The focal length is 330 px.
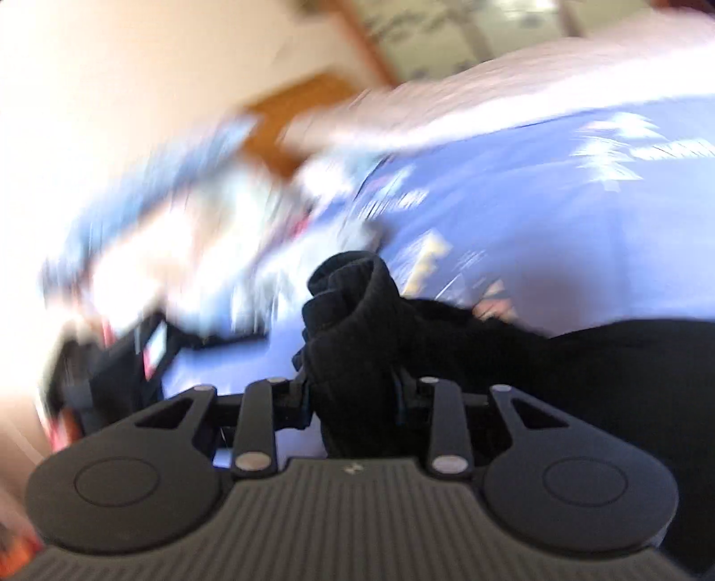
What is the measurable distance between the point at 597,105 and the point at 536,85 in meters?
0.294

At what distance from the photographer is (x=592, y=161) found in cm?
47.3

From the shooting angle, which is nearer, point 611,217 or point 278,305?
point 611,217

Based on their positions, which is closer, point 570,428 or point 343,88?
point 570,428

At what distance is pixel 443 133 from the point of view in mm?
873

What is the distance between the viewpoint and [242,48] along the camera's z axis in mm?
1336

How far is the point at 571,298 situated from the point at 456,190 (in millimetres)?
454

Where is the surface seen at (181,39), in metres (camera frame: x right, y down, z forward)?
(-0.807, -1.228, 1.082)

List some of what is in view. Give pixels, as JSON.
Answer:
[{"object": "black pants", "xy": [353, 322]}]

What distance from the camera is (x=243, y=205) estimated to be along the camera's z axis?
2.920 ft

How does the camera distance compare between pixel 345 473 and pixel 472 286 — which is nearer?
pixel 345 473

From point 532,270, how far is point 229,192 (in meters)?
0.792

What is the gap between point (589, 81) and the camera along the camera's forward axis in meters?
0.557

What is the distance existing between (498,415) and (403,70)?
7.797 feet

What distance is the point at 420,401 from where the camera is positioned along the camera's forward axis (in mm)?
98

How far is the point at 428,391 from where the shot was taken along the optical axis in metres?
0.099

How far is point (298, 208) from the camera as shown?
3.422 feet

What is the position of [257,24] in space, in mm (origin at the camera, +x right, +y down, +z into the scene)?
(-536, -1570, 1397)
